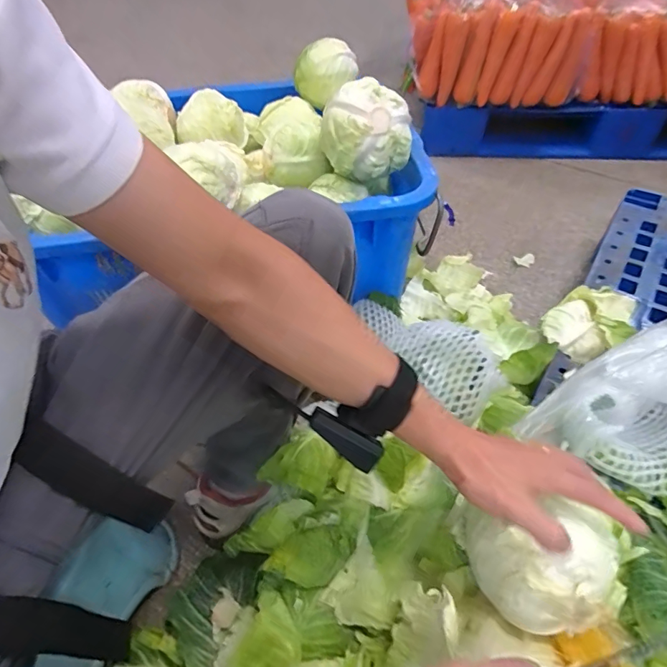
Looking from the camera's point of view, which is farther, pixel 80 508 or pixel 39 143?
pixel 80 508

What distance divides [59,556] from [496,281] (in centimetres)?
94.5

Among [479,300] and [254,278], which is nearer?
[254,278]

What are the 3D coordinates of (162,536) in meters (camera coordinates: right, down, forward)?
(-0.248, 0.295, 0.637)

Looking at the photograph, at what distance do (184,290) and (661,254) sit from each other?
91.0 cm

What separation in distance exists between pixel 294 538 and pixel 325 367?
304 millimetres

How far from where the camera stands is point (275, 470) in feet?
1.742

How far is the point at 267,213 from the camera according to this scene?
0.391 meters

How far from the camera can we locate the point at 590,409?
49.9cm

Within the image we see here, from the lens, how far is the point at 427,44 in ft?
3.956

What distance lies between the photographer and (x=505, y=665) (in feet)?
0.988

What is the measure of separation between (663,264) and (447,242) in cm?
44.4

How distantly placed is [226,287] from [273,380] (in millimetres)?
144

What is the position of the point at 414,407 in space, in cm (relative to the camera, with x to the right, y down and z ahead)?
(6.6, 6.0, 35.8)

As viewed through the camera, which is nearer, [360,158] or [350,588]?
[350,588]

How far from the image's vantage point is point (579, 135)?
51.93 inches

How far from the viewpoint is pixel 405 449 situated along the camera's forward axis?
0.525m

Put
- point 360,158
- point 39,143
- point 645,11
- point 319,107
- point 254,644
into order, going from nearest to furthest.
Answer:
point 39,143
point 254,644
point 360,158
point 319,107
point 645,11

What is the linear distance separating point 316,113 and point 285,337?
0.649 meters

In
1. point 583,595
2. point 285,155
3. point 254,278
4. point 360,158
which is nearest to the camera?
point 254,278

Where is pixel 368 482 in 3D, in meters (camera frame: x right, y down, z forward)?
(0.044, 0.188, 0.554)

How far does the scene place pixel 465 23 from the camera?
111.4cm

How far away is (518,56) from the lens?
1.188m
